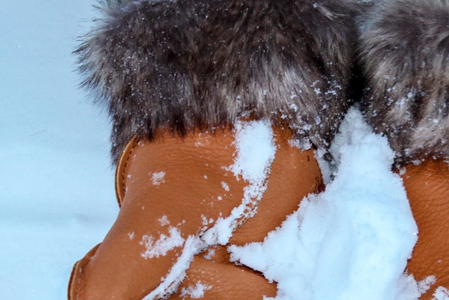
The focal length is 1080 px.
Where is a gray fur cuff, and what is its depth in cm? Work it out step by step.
Position in the image: (228, 50)
Edge pixels: (83, 74), (354, 31)
Apparent size = √((354 - 83)² + (74 - 31)²) = 274 px
Physical size ≈ 16.6 cm
Depth = focal length × physical size / apparent size = 1080 × 16.6 / 274 = 65.4 cm
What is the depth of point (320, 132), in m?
0.682
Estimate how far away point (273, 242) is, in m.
0.685
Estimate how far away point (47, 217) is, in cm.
82.4
